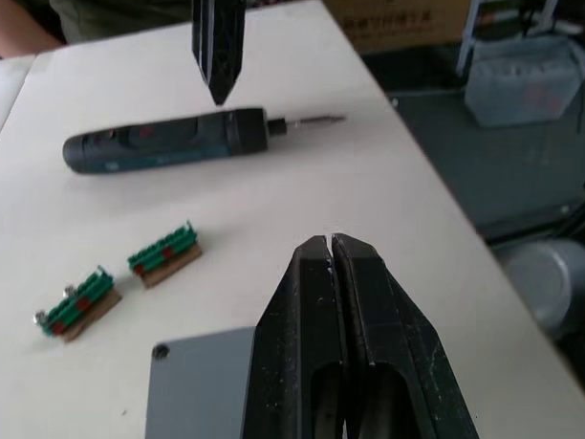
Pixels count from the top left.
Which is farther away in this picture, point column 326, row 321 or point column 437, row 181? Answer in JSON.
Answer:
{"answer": "point column 437, row 181"}
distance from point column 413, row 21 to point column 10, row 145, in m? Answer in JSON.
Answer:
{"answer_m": 1.197}
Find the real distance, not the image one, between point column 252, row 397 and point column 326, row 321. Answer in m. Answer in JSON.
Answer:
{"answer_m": 0.017}
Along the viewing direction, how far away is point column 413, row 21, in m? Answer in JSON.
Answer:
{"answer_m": 1.194}
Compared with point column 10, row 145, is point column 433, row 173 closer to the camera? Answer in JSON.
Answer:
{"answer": true}
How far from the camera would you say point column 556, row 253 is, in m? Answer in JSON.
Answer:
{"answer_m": 0.341}
